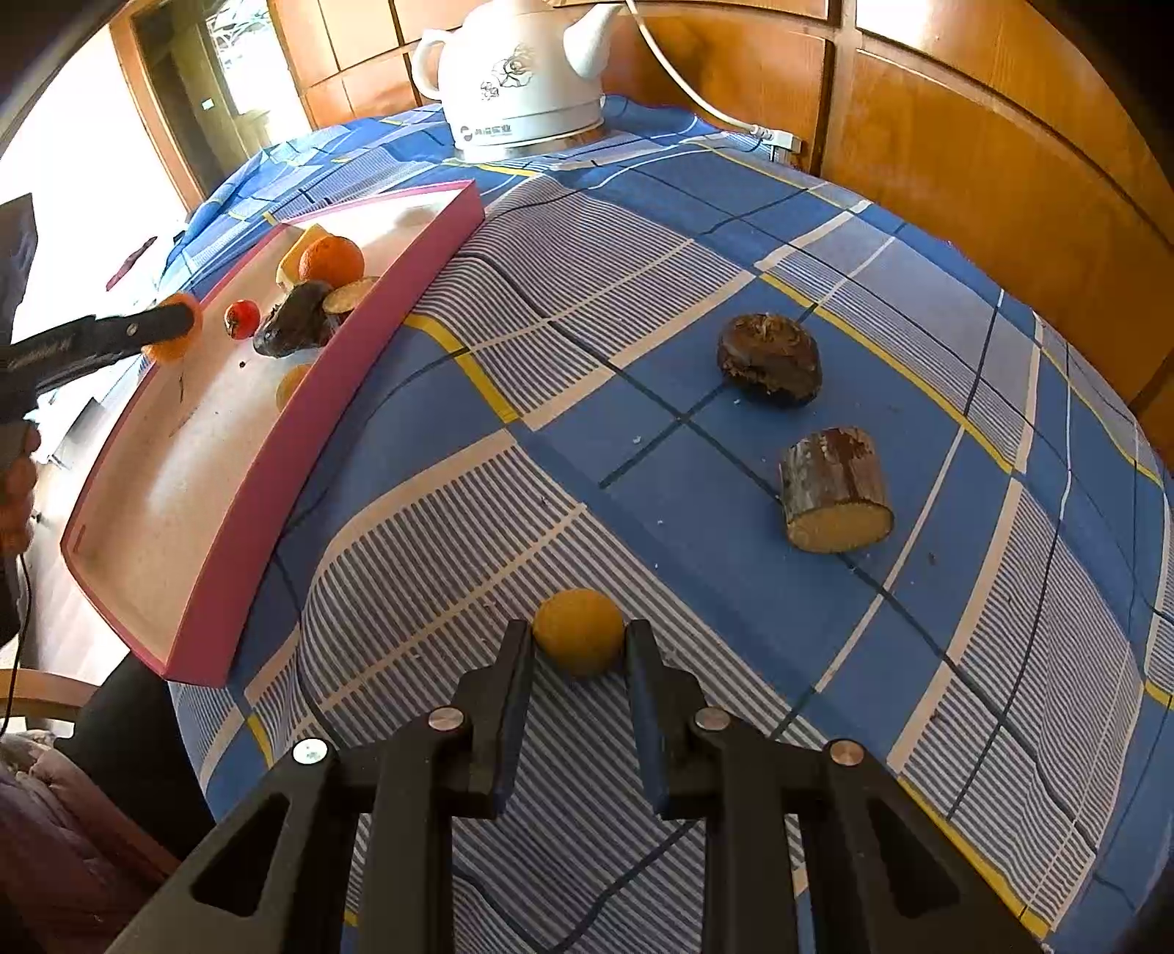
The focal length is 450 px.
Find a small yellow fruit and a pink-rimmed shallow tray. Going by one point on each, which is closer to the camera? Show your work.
Small yellow fruit: pixel (577, 624), depth ≈ 11.2 cm
Pink-rimmed shallow tray: pixel (189, 492), depth ≈ 16.5 cm
Comparison: 11.2 < 16.5
Closer to the camera: small yellow fruit
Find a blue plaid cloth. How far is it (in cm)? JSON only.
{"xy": [548, 428], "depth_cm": 16.3}
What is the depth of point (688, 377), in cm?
17.1
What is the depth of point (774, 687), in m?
0.12
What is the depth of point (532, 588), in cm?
13.6
